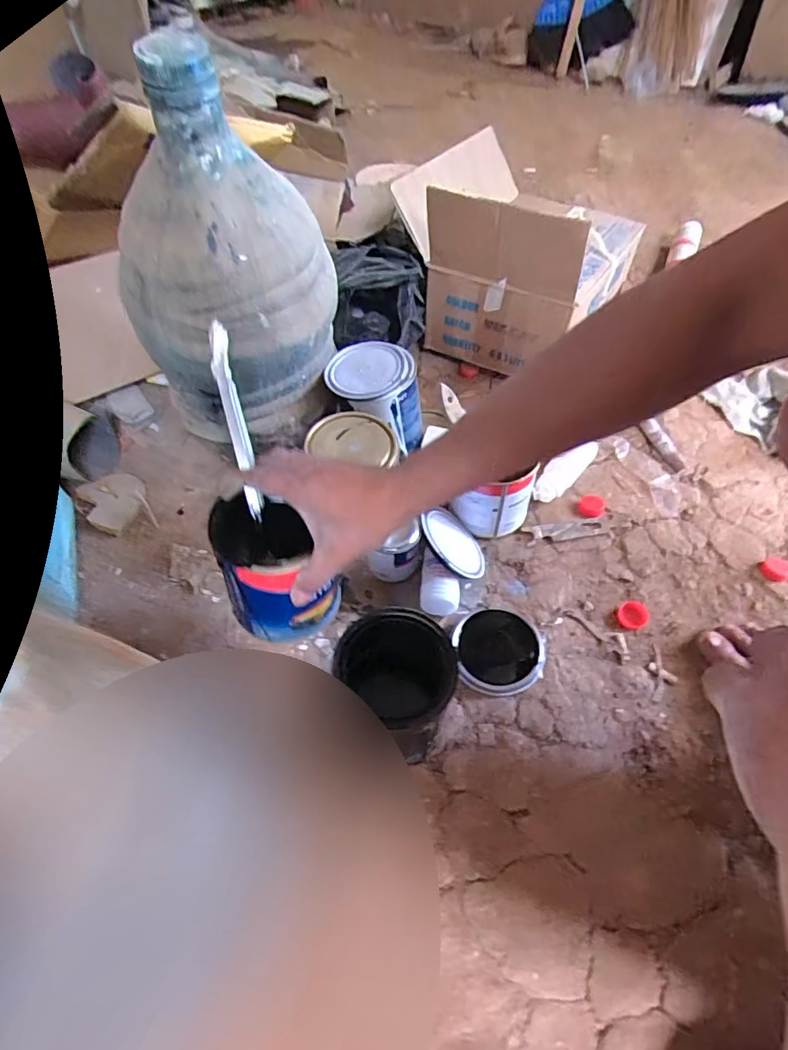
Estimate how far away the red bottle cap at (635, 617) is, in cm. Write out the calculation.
Edges: (615, 615), (650, 615)
Actual size ≈ 4.2 cm
Size in the image = 650 - 615 = 35 px
Focal length ≈ 510 px
Depth = focal length · actual size / size in the image = 510 · 4.2 / 35 = 61.2 cm
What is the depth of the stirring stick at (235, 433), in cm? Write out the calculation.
Edges: (212, 321), (256, 520)
Actual size ≈ 17.8 cm
Size in the image = √((256 - 212)² + (520 - 321)²) = 204 px
Depth = focal length · actual size / size in the image = 510 · 17.8 / 204 = 44.5 cm
